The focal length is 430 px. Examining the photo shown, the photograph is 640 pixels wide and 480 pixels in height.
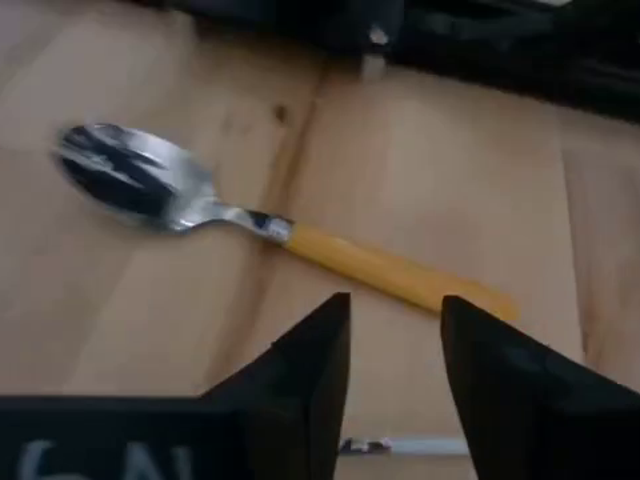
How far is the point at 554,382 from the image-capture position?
6.0 cm

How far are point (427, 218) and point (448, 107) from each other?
0.081 metres

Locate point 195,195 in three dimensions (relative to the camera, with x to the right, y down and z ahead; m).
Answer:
(-0.052, -0.019, 0.189)

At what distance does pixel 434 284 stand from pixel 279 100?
128 millimetres

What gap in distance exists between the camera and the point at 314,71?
0.810 ft

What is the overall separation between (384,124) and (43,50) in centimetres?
18.0

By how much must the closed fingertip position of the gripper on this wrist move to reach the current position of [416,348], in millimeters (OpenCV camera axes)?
(16, 22, 58)

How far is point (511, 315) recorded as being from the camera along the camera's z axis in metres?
0.172

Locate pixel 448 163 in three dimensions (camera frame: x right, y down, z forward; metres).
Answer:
(0.067, -0.040, 0.217)

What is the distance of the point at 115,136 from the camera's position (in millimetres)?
186

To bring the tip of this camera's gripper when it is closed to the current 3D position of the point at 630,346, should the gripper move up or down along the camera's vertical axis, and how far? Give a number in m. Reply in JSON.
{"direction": "down", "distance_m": 0.025}

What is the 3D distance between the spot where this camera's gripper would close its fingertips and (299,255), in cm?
8.2

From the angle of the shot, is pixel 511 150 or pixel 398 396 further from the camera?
pixel 511 150

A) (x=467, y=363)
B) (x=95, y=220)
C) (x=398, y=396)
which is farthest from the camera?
(x=95, y=220)

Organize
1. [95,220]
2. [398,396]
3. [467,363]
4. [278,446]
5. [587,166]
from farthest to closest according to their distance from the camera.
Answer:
[587,166]
[95,220]
[398,396]
[467,363]
[278,446]

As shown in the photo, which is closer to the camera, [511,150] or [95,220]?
[95,220]

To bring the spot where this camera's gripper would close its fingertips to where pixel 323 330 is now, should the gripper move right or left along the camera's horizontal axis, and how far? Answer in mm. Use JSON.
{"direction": "left", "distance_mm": 21}

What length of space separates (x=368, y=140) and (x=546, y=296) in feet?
0.373

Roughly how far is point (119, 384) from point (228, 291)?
0.048 m

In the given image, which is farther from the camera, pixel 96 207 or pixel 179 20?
pixel 179 20

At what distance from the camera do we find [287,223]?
0.184m

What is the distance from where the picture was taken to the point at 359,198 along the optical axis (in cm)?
20.1

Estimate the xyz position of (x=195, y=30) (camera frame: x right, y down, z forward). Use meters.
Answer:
(-0.071, -0.121, 0.256)

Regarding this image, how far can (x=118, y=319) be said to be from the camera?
16.6cm

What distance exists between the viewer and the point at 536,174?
0.218 meters

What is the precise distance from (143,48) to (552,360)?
0.831 feet

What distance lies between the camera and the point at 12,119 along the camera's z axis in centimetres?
21.1
